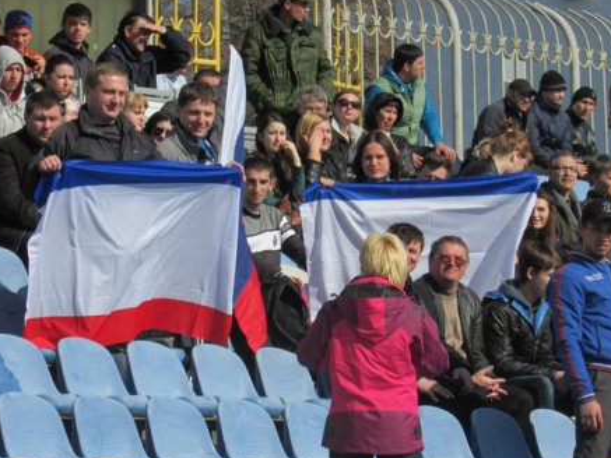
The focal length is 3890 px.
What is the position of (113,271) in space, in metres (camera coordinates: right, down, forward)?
(-0.98, 0.22, 19.88)

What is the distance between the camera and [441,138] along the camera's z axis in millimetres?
28237

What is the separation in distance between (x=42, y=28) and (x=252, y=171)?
11098mm

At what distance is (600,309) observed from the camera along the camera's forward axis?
1926 centimetres

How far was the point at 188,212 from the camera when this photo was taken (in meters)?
20.2

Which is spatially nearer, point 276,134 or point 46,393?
point 46,393

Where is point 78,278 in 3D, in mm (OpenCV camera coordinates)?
(-1143, 250, 19629)

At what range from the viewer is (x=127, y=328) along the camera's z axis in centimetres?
1977

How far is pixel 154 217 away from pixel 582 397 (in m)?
2.61

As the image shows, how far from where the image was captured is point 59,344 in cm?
1822

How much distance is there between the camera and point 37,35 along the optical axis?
32119 mm

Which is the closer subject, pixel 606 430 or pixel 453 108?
pixel 606 430

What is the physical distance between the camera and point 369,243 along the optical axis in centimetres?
1647

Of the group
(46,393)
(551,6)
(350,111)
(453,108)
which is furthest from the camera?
(551,6)

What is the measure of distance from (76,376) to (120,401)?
409 mm

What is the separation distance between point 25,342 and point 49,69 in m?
4.39

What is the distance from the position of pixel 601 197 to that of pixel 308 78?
7.49 feet

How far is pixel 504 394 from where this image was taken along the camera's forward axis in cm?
1999

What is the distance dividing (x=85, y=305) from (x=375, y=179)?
12.5 ft

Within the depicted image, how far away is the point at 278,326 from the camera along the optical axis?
20.8 metres

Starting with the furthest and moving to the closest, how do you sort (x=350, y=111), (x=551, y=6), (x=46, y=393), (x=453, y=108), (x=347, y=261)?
(x=551, y=6)
(x=453, y=108)
(x=350, y=111)
(x=347, y=261)
(x=46, y=393)

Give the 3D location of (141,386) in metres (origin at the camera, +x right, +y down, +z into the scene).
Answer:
(-0.78, 0.75, 18.50)

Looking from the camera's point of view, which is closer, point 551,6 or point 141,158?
point 141,158
